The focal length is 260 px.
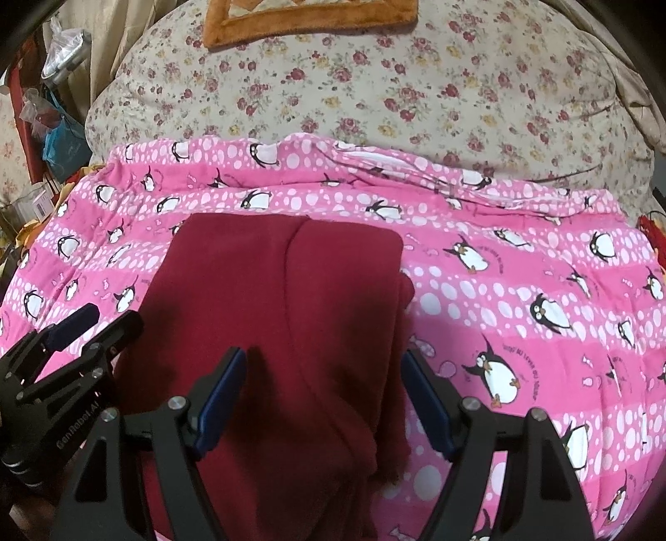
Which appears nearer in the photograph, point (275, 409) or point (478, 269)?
point (275, 409)

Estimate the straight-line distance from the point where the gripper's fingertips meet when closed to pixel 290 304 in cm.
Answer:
3.3

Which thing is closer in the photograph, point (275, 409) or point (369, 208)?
point (275, 409)

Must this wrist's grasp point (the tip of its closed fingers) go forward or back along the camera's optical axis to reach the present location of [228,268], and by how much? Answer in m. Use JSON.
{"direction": "forward", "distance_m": 0.036}

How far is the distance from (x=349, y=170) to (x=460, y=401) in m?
0.336

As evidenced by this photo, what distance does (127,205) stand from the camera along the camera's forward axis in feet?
1.251

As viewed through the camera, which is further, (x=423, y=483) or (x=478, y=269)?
(x=478, y=269)

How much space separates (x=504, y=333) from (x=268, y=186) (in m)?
0.363

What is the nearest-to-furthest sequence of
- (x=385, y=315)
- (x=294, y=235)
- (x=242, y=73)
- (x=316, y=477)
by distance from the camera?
(x=316, y=477), (x=385, y=315), (x=294, y=235), (x=242, y=73)

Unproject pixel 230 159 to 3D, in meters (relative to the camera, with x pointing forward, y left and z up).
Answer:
(0.359, 0.147, 0.202)

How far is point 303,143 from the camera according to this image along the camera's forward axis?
1.049ft

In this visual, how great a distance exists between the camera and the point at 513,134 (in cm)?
26.8

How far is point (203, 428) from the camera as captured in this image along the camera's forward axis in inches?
2.44

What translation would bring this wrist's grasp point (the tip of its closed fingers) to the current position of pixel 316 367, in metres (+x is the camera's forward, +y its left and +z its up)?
(-0.012, 0.003, -0.003)

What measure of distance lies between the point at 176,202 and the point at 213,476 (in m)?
0.451

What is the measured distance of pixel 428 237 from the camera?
271mm

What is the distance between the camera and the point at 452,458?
5.6 centimetres

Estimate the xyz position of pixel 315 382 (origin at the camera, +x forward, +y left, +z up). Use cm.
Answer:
(11.3, 0.3, -4.6)

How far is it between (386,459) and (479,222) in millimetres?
322

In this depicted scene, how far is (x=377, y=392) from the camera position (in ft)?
0.367

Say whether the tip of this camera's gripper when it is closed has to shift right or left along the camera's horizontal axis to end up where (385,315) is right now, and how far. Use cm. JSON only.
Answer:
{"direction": "right", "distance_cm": 3.3}

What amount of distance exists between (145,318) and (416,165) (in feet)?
1.160

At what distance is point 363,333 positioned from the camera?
0.415 ft

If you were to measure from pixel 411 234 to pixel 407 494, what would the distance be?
0.845 ft

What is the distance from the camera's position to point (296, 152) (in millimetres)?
333

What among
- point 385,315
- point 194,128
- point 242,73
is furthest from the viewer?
point 194,128

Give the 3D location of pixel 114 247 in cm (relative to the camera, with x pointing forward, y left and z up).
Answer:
(33.8, 36.6, 6.5)
